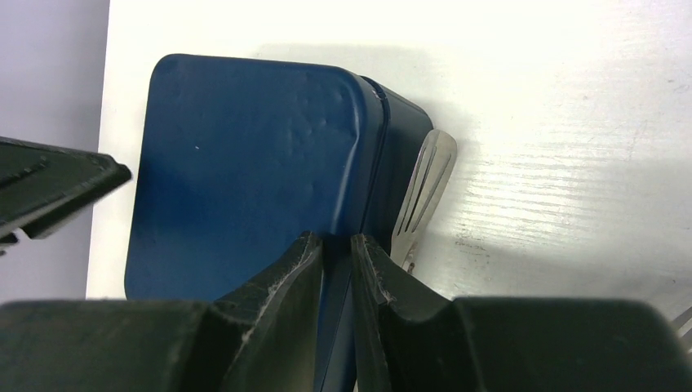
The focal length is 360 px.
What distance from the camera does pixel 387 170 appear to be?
5.95 inches

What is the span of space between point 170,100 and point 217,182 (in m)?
0.075

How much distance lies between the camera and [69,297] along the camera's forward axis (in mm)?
497

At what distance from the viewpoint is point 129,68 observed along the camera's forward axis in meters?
0.410

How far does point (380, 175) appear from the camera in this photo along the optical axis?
0.148 m

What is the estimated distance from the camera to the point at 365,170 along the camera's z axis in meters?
0.142

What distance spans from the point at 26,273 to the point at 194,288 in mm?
422

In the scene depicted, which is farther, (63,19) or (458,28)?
(63,19)

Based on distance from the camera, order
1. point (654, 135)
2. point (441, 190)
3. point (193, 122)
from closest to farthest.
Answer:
point (654, 135) → point (441, 190) → point (193, 122)

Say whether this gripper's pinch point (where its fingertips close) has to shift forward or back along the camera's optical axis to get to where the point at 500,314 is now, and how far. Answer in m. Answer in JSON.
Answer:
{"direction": "back", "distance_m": 0.117}

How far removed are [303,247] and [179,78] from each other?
15.8 centimetres

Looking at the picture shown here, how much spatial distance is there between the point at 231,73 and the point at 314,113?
6.6 cm

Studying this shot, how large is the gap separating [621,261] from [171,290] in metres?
0.235

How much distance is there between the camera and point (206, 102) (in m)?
0.199

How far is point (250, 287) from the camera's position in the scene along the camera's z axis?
86 mm

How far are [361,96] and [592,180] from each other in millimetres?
105

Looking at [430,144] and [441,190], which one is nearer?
[430,144]

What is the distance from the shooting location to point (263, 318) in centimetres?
6.0

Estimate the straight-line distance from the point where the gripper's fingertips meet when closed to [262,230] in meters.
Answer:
0.040

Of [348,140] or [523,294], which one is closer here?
[348,140]

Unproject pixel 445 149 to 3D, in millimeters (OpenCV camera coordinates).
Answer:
(50, -22, 172)

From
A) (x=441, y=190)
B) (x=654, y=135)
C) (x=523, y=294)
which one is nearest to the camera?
(x=654, y=135)

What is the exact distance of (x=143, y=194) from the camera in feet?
0.791

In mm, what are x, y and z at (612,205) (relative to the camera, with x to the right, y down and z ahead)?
(112, 4, 145)

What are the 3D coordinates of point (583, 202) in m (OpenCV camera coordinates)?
(0.104, 0.003, 0.151)

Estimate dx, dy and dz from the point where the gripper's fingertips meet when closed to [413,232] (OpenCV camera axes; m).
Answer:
(0.039, 0.001, 0.033)

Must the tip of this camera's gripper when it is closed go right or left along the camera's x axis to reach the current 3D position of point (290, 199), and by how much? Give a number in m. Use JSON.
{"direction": "left", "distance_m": 0.020}
